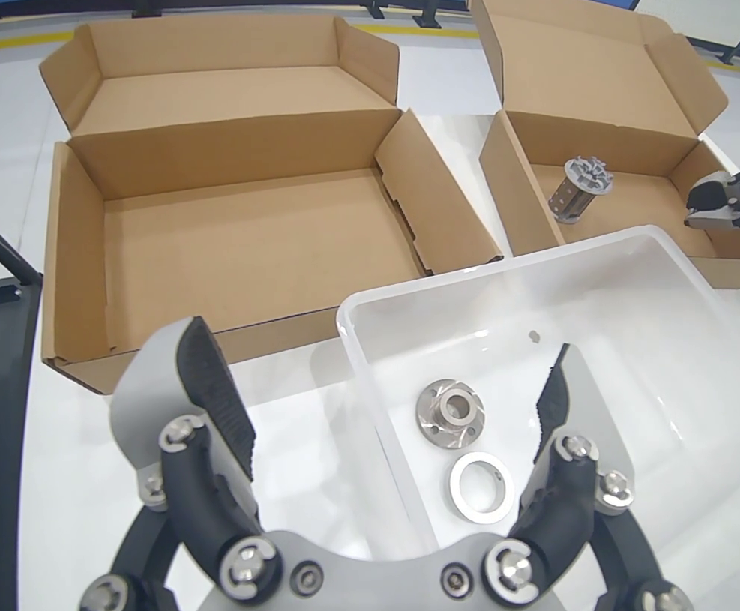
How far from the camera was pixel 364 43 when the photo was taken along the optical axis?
1.449ft

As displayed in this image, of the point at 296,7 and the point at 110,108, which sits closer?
the point at 110,108

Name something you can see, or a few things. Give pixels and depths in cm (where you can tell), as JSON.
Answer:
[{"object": "flat ring", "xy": [480, 488]}, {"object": "flanged hub", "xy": [448, 413], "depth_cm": 27.9}]

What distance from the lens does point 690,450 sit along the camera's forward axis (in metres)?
0.30

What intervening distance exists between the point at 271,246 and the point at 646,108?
0.53m

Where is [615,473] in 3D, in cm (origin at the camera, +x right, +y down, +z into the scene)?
(5.8, 3.9, 8.0)

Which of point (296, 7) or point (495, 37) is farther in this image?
point (296, 7)

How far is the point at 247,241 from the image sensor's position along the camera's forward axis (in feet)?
1.18

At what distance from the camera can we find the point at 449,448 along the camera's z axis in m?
0.28

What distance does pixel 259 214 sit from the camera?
1.243 feet

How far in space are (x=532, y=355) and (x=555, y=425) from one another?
0.27 m

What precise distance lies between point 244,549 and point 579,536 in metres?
0.07

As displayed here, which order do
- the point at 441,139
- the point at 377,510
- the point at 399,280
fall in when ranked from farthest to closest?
1. the point at 441,139
2. the point at 399,280
3. the point at 377,510

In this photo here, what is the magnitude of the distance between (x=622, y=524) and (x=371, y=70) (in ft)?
1.61

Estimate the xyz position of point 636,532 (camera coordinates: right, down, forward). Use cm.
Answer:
(5.9, 5.0, 7.4)

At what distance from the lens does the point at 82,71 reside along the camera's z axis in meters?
0.38

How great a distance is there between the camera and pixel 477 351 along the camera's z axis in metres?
0.33

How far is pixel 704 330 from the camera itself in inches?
11.30
